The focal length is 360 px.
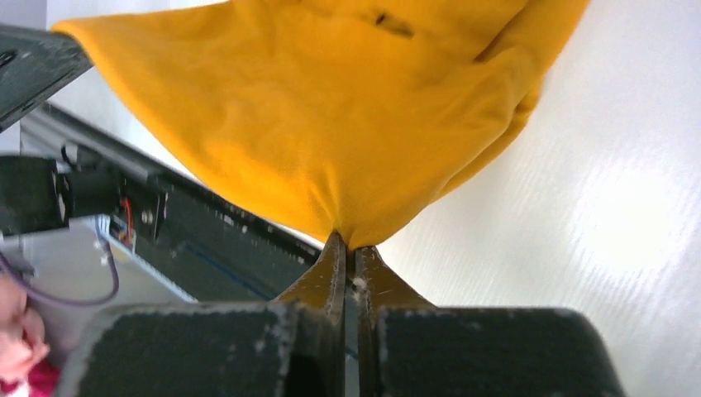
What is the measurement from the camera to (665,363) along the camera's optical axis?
0.704 ft

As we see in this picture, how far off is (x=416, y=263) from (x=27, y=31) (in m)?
0.28

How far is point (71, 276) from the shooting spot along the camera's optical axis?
1.902 feet

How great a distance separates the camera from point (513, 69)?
0.718 feet

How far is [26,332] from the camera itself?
63.6cm

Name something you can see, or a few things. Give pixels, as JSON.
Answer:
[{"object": "cloth", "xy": [331, 107]}]

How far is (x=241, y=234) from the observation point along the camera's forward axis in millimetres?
377

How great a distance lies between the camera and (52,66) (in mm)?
191

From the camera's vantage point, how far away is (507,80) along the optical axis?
0.22 m

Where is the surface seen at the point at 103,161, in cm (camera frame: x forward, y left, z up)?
(48.2, 34.2, 5.3)

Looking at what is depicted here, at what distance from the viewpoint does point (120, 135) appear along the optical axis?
1.542 feet

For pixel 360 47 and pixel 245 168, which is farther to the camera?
pixel 360 47

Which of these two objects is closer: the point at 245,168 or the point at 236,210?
the point at 245,168

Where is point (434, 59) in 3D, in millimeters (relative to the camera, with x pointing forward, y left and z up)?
(249, -57, 98)

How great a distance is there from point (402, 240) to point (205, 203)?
0.773 feet

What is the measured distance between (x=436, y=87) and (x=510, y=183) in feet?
0.28

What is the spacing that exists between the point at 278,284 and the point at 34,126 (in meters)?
0.55

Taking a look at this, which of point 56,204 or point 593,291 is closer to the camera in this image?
point 593,291
